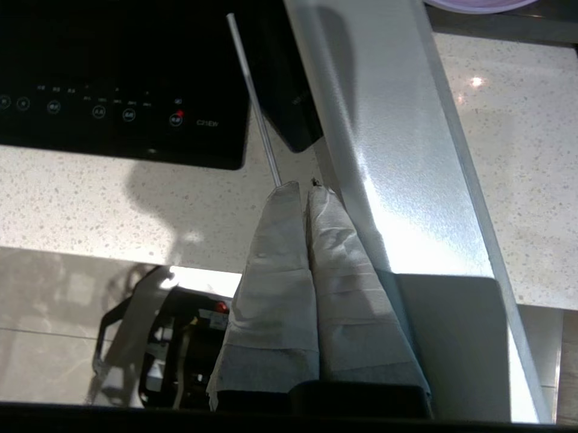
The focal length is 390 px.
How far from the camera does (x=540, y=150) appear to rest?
1.309 ft

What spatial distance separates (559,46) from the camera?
40.1 centimetres

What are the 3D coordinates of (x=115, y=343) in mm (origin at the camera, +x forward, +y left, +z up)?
(1010, 468, -341)

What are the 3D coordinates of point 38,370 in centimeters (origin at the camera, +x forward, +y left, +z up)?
(116.7, 79.4, -48.8)

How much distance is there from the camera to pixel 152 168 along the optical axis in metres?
0.379

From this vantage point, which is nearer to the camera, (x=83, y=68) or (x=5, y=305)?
(x=83, y=68)

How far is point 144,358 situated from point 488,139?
96.9 cm

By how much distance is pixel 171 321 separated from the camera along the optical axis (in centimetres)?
102.6

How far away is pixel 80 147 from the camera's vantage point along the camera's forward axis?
0.371 m

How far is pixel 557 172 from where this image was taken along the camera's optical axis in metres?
0.400

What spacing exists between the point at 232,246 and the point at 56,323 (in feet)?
3.549

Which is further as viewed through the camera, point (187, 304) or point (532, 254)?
point (187, 304)

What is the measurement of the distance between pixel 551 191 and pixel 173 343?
36.64 inches

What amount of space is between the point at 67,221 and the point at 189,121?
15.7 cm

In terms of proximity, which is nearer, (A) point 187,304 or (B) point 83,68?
(B) point 83,68

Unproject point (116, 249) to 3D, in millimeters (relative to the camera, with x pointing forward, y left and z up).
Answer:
(373, 172, -33)

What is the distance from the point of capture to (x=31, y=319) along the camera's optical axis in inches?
45.48

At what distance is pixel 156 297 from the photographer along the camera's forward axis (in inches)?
40.04

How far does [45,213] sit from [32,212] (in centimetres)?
1.3

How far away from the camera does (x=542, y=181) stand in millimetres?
398

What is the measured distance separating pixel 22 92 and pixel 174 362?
840mm
